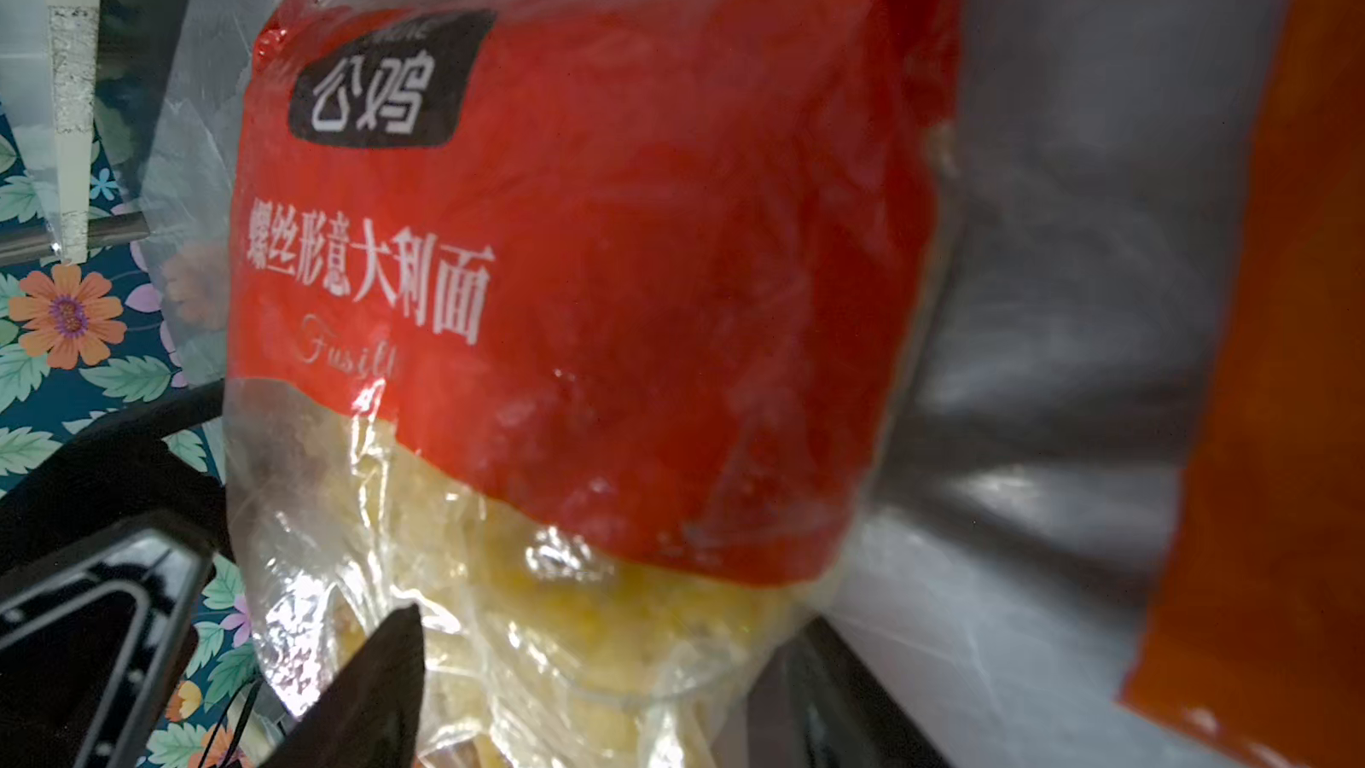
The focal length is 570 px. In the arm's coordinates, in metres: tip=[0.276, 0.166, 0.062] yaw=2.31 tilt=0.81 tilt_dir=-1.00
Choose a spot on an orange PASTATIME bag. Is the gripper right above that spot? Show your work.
Orange PASTATIME bag: pixel (1256, 676)
Going straight down, the gripper lands at: (592, 636)
Error right in the picture ≈ 0.072 m
Error up in the picture ≈ 0.013 m, after correcting for the viewing angle (in raw pixels, the point is below the landing spot)
Picture right, in the arm's axes = (cos(yaw), sin(yaw)) = (cos(2.31), sin(2.31)) = (-0.674, 0.739)
Picture up, in the arm's axes = (-sin(yaw), cos(yaw)) = (-0.739, -0.674)
Move = error right · picture right + error up · picture up = 0.072 · (-0.674, 0.739) + 0.013 · (-0.739, -0.674) = (-0.058, 0.044) m
Target = tip + move = (0.276, 0.166) + (-0.058, 0.044) = (0.218, 0.210) m
Length of the move = √((-0.058)² + 0.044²) = 0.073 m
Lined up (within 0.02 m)? 0.073 ≥ 0.02, so no
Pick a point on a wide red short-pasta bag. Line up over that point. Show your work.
Wide red short-pasta bag: pixel (590, 217)
Going straight down, the gripper lands at: (592, 636)
Error right in the picture ≈ -0.003 m
Error up in the picture ≈ 0.065 m
Picture right, in the arm's axes = (cos(yaw), sin(yaw)) = (cos(2.31), sin(2.31)) = (-0.674, 0.739)
Picture up, in the arm's axes = (-sin(yaw), cos(yaw)) = (-0.739, -0.674)
Move = error right · picture right + error up · picture up = -0.003 · (-0.674, 0.739) + 0.065 · (-0.739, -0.674) = (-0.046, -0.046) m
Target = tip + move = (0.276, 0.166) + (-0.046, -0.046) = (0.230, 0.120) m
Length of the move = √((-0.046)² + (-0.046)²) = 0.065 m
Lined up to begin with (within 0.02 m)? 0.065 ≥ 0.02, so no
